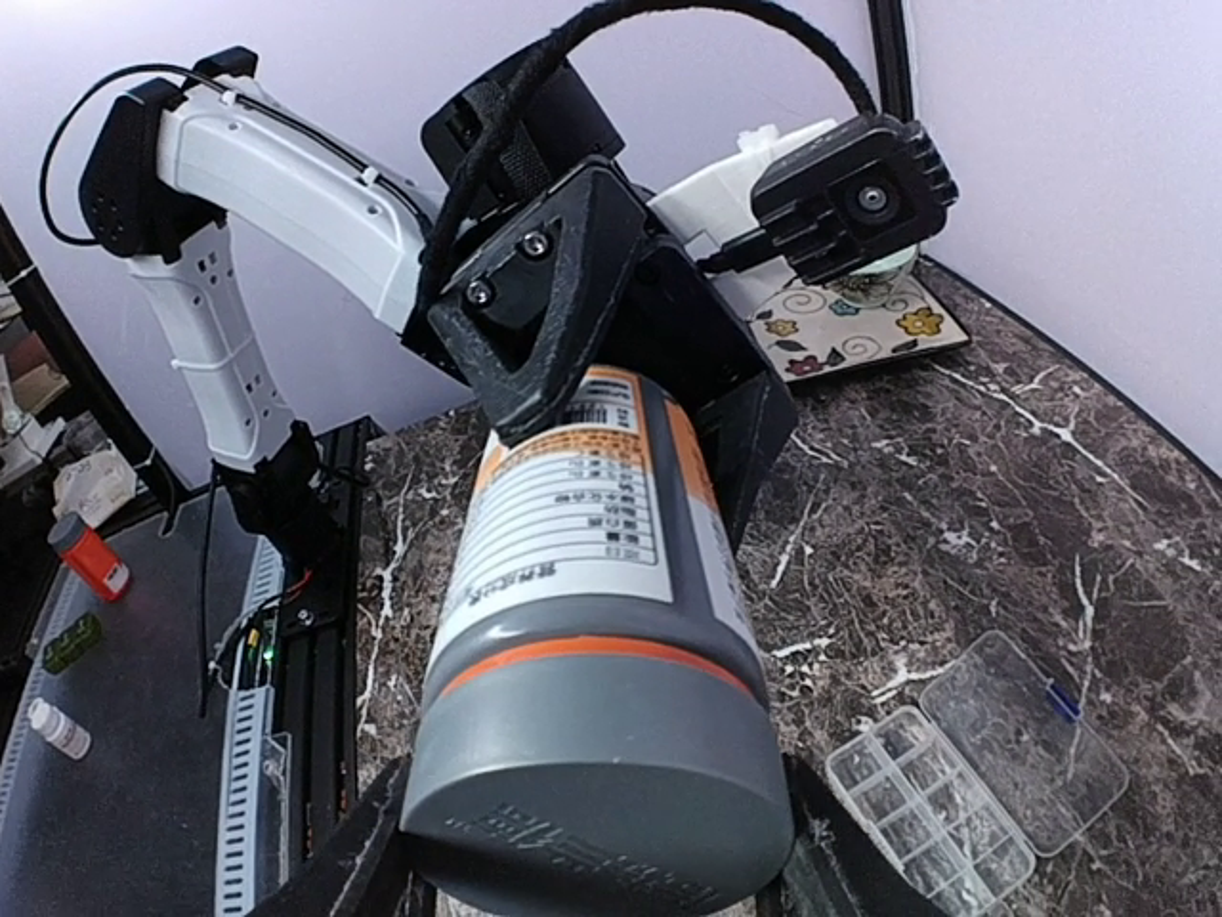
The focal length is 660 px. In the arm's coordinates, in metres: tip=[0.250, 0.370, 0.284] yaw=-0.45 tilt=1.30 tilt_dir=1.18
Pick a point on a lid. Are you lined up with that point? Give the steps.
Lid: at (1024, 736)
Going straight down, the gripper lands at: (595, 792)
Error right in the image ≈ 0.195 m
Error up in the image ≈ 0.085 m
Image right, in the arm's axes = (cos(yaw), sin(yaw)) = (cos(-0.45), sin(-0.45)) = (0.900, -0.435)
Image up, in the arm's axes = (-sin(yaw), cos(yaw)) = (0.435, 0.900)
Move = error right * image right + error up * image up = 0.195 * (0.900, -0.435) + 0.085 * (0.435, 0.900) = (0.212, -0.008) m
Goal = tip + move = (0.250, 0.370) + (0.212, -0.008) = (0.462, 0.362) m
Distance to move = sqrt(0.212^2 + (-0.008)^2) = 0.212 m
Lined up (within 0.02 m)? 0.212 >= 0.02, so no
